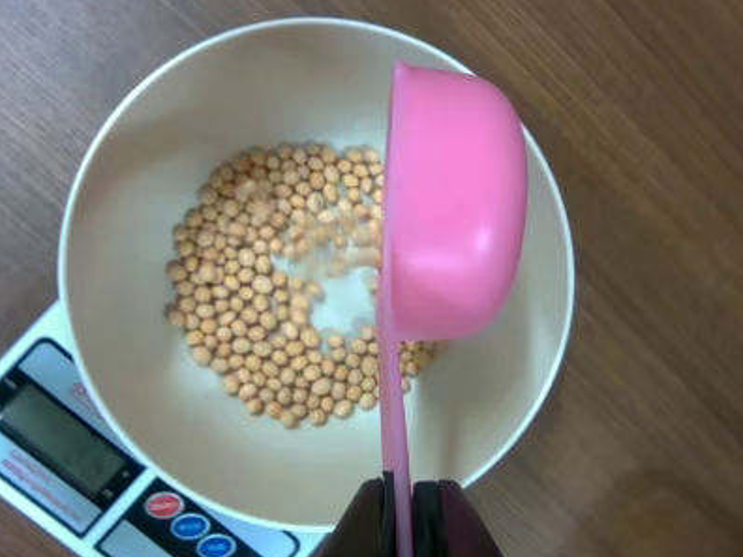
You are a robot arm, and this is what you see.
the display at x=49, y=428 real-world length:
5.0 centimetres
